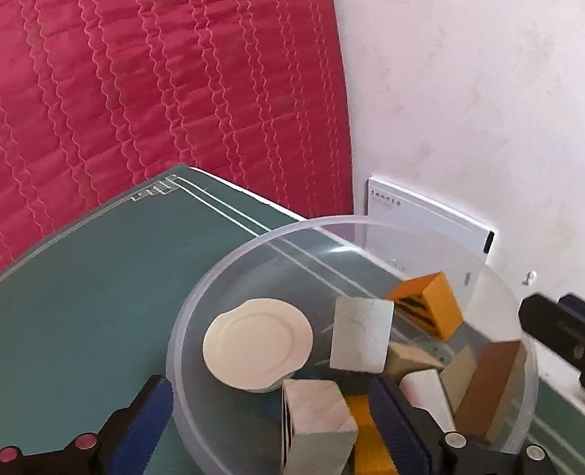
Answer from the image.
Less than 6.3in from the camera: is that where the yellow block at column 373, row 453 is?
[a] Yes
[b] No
[a] Yes

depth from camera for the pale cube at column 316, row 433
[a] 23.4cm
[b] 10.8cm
[b] 10.8cm

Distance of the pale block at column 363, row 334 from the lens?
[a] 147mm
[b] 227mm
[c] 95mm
[a] 147mm

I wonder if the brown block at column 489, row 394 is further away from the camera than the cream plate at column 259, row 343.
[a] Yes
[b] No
[b] No

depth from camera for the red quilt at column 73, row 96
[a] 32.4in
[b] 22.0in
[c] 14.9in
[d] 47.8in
[c] 14.9in

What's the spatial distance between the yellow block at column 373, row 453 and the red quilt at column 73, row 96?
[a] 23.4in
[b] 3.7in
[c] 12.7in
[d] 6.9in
[a] 23.4in

